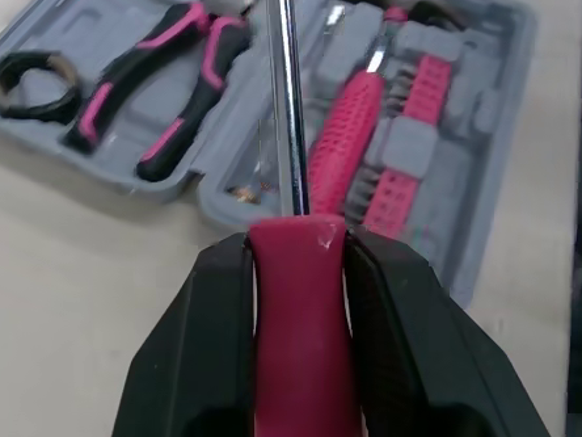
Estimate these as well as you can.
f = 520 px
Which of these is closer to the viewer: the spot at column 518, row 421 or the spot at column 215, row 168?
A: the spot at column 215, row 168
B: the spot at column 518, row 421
B
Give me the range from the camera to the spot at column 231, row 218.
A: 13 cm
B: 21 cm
B
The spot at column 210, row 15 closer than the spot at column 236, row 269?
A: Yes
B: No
B
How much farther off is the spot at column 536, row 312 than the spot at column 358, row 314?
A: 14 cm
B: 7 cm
A
